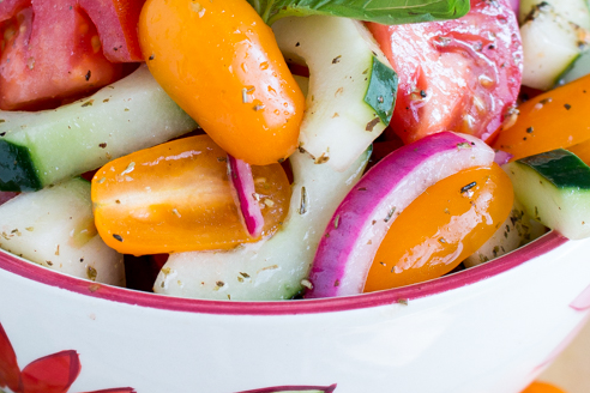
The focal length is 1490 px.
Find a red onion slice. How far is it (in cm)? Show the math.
Location: (385, 207)
Opposite edges: (306, 296), (457, 133)
Size in the image = sqrt((457 - 306)**2 + (296 - 133)**2) = 222 px
Actual size ~ 4.2 cm
Depth = focal length * actual size / size in the image = 1490 * 4.2 / 222 = 28.2 cm
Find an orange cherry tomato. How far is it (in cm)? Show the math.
Location: (180, 199)
Opposite edges: (94, 204), (288, 194)
Size in the image = sqrt((288 - 94)**2 + (204 - 194)**2) = 194 px
Actual size ~ 3.7 cm
Depth = focal length * actual size / size in the image = 1490 * 3.7 / 194 = 28.4 cm
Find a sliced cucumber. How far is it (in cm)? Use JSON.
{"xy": [73, 132], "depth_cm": 29.1}
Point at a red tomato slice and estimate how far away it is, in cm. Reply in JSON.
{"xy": [52, 28], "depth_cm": 30.1}
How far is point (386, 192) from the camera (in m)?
0.280
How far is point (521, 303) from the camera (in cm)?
28.4
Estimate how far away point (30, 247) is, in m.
0.284
